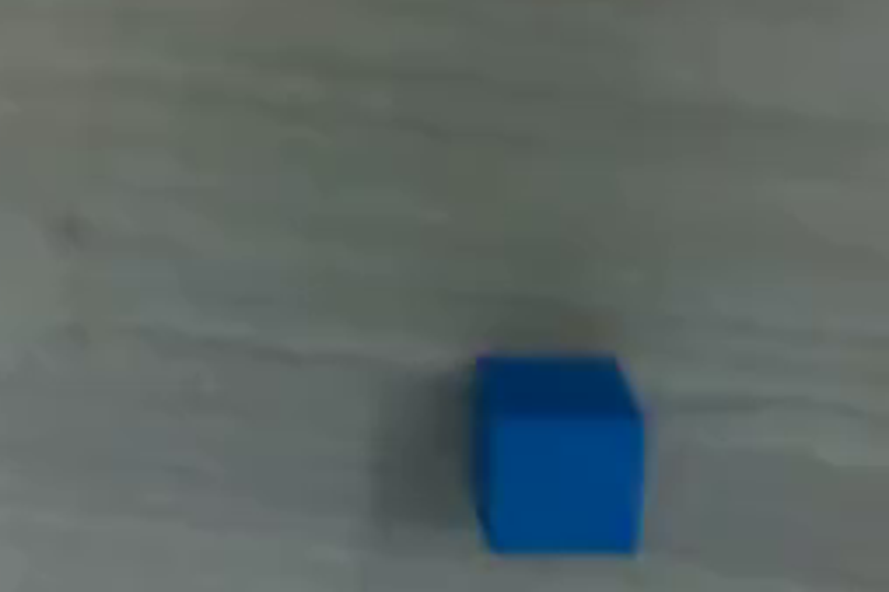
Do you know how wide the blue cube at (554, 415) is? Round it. 3 cm
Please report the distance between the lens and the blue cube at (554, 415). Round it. 35 cm
